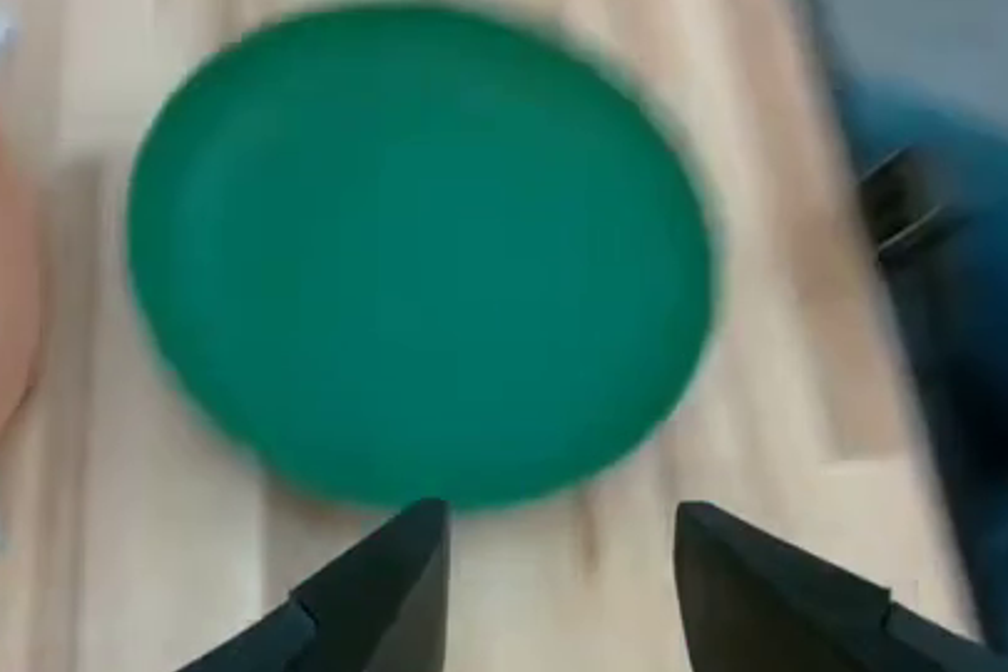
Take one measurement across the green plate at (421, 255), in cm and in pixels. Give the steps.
Real span ≈ 25.5 cm
Edges: (130, 251), (710, 251)
Apparent span = 710 − 130 = 580 px
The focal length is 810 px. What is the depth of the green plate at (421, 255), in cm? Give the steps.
Depth = focal length × real span / apparent span = 810 × 25.5 / 580 = 35.6 cm
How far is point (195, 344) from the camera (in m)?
0.33
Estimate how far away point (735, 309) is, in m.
0.41
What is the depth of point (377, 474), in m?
0.34
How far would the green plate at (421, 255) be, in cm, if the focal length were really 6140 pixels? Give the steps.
Depth = focal length × real span / apparent span = 6140 × 25.5 / 580 = 269.9 cm
